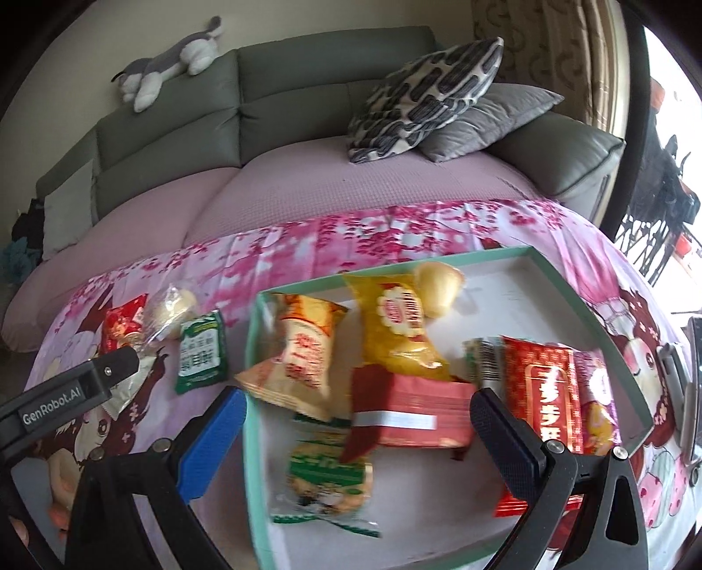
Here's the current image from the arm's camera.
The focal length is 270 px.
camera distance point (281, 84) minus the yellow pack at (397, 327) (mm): 505
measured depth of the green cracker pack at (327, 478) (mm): 129
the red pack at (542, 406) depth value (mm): 122
